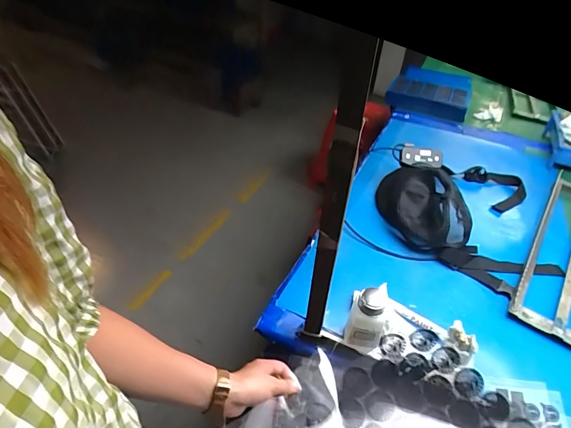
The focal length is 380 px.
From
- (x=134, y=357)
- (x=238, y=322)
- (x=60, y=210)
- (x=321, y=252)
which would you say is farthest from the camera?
(x=238, y=322)

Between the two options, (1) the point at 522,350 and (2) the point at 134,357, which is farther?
(1) the point at 522,350

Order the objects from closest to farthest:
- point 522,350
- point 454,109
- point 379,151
point 522,350
point 379,151
point 454,109

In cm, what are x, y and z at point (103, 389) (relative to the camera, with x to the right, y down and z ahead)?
(-12.9, 12.5, 27.1)

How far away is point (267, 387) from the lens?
1.603 feet

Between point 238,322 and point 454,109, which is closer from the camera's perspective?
point 454,109

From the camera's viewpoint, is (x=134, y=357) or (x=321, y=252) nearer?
(x=134, y=357)

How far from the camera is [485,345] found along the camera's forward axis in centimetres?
71.0

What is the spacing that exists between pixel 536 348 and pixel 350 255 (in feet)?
1.276

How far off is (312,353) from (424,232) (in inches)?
14.90

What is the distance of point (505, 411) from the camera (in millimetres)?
548

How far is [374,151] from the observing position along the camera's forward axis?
46.52 inches

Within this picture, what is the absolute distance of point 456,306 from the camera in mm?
732

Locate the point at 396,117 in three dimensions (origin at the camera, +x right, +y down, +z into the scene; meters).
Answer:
(0.420, -0.362, 1.406)

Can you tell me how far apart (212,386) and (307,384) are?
18.5 cm

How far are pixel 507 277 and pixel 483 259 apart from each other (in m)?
0.065

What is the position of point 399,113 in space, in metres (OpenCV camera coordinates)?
(0.429, -0.379, 1.406)

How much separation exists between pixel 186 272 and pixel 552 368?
1.842 metres

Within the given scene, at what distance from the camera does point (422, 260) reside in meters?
0.806

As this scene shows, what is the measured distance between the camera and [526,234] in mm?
974

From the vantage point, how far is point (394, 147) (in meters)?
1.101

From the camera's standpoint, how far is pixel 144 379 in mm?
428

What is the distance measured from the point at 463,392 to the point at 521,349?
0.212m
